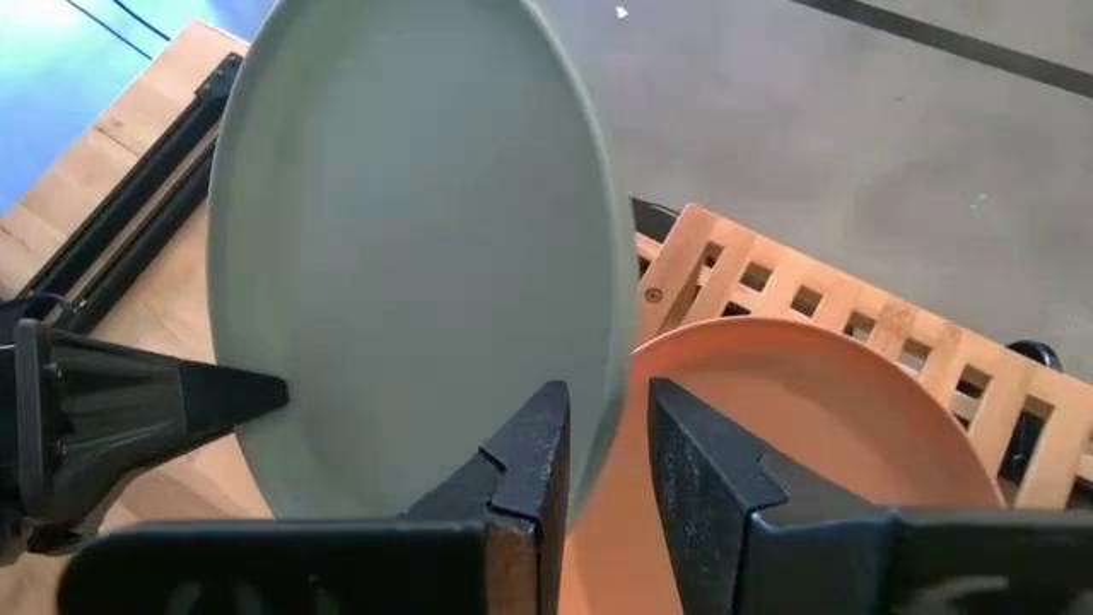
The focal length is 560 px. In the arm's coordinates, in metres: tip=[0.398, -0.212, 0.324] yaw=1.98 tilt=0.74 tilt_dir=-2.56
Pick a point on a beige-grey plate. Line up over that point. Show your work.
Beige-grey plate: pixel (422, 228)
Going straight down, the gripper lands at: (613, 410)
Offset right in the picture ~ -0.058 m
Offset up in the picture ~ 0.062 m
Picture right, in the arm's axes = (cos(yaw), sin(yaw)) = (cos(1.98), sin(1.98)) = (-0.398, 0.917)
Picture up, in the arm's axes = (-sin(yaw), cos(yaw)) = (-0.917, -0.398)
Move = offset right * picture right + offset up * picture up = -0.058 * (-0.398, 0.917) + 0.062 * (-0.917, -0.398) = (-0.034, -0.078) m
Target = tip + move = (0.398, -0.212) + (-0.034, -0.078) = (0.364, -0.290) m
Distance to move = sqrt((-0.034)**2 + (-0.078)**2) = 0.085 m
Lined up before the move (within 0.02 m)? 0.085 >= 0.02, so no
